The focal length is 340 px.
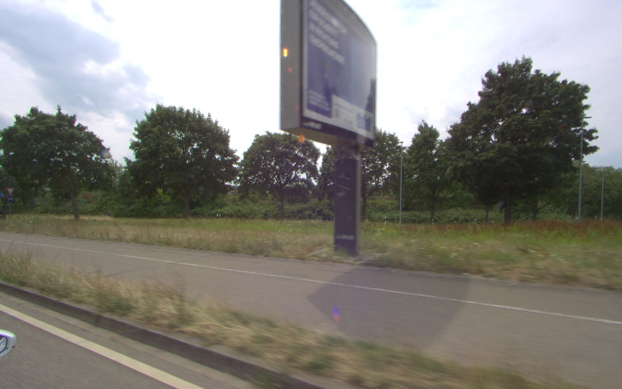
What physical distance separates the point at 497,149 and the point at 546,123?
3867 millimetres

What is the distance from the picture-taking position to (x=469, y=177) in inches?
1197

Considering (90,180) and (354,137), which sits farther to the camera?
(90,180)

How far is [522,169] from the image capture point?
28.8m

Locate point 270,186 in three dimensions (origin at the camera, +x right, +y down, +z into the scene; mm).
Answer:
(-4715, -877, 39560)

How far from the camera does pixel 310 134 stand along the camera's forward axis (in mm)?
6712

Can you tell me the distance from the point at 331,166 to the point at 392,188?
11.8 meters

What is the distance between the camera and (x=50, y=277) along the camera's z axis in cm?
545

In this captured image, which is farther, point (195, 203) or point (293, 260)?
point (195, 203)

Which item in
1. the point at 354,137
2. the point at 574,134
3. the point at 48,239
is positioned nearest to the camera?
the point at 354,137

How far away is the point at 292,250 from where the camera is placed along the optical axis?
8.56 meters

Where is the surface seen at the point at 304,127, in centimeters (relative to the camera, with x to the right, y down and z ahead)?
(-12, -119, 630)

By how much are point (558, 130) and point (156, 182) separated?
37.3 metres

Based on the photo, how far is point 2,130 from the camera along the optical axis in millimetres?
31438

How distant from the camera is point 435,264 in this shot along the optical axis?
21.2 ft

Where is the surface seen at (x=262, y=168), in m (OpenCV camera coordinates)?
(-5.71, -2.98, 39.92)

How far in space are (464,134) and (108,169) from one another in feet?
124

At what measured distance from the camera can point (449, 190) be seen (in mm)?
51989

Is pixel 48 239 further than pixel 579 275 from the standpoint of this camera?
Yes

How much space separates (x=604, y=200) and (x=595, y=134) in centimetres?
3982

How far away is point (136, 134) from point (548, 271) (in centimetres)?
3782

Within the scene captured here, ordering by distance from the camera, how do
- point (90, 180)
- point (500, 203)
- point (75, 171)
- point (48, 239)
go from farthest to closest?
1. point (75, 171)
2. point (90, 180)
3. point (500, 203)
4. point (48, 239)

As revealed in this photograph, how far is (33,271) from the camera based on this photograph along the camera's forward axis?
5821mm
